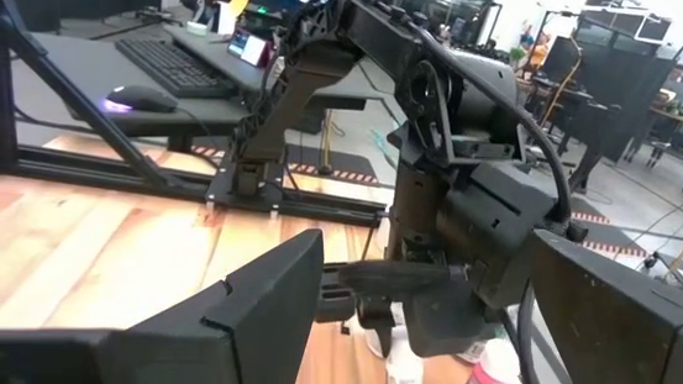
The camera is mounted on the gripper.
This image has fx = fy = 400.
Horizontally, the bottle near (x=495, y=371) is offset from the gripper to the right.
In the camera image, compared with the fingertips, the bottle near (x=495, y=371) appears lower.
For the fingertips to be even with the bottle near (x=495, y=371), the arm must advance 191 millimeters.
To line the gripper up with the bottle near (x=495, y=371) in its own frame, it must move 251 millimeters down.
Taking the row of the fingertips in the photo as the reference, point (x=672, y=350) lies below it.
